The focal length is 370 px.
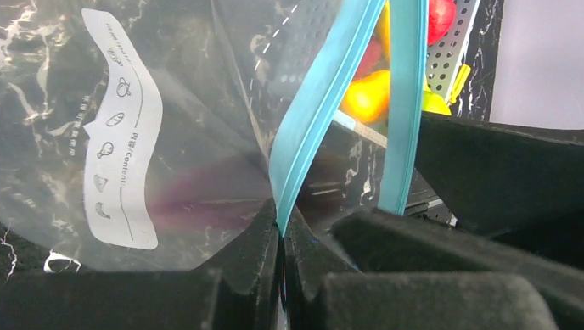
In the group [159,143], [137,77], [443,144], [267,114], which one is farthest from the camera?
[267,114]

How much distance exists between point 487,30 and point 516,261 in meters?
0.692

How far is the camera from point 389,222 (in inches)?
3.82

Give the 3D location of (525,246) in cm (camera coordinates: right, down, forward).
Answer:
(10.3, 3.6, 16.2)

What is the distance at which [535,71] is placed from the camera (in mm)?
703

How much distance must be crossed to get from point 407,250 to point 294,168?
0.132ft

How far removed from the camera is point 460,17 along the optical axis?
18.49 inches

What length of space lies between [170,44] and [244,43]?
0.076 m

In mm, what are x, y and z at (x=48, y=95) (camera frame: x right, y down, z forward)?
(-186, -53, 275)

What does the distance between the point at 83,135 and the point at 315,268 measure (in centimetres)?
28.1

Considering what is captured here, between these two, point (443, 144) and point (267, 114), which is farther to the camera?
point (267, 114)

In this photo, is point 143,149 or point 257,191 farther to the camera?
point 257,191

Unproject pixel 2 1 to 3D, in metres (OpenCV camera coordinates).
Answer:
(-0.201, -0.114, 0.249)

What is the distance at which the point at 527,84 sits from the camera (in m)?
0.717

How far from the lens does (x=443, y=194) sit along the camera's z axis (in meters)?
0.174

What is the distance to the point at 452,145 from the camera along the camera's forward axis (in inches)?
6.36

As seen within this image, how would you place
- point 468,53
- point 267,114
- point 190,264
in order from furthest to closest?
point 468,53, point 267,114, point 190,264

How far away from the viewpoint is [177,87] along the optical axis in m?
0.335

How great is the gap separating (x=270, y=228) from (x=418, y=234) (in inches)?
1.63

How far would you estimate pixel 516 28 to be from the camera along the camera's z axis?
71.7 cm

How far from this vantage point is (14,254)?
0.280 meters

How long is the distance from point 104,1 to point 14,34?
69 mm

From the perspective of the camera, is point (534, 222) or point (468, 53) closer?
point (534, 222)
